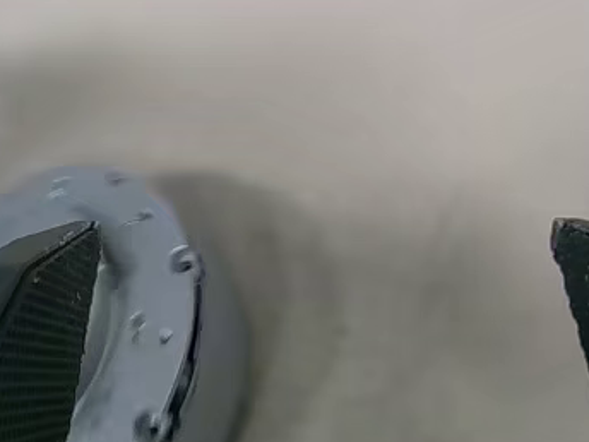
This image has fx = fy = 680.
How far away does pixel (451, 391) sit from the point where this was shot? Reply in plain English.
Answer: Somewhere near 0.143 meters.
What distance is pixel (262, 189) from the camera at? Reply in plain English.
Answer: 0.185 meters, roughly.
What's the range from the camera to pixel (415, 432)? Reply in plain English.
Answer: Roughly 0.143 meters.
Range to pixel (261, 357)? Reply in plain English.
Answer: The depth is 0.164 meters.
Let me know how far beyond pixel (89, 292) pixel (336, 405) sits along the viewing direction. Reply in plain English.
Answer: 0.056 meters, approximately.
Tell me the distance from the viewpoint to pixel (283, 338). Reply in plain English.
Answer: It's 0.164 meters away.
